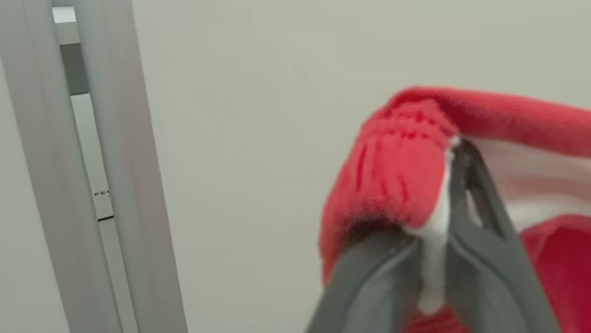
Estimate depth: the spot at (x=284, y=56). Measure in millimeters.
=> about 472 millimeters
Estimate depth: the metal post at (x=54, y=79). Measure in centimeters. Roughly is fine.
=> about 41 centimeters
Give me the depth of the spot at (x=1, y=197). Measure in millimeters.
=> about 414 millimeters
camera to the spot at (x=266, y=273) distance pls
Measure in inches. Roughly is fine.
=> about 20 inches
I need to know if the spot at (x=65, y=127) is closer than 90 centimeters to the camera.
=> yes
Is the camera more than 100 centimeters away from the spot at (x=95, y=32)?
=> no
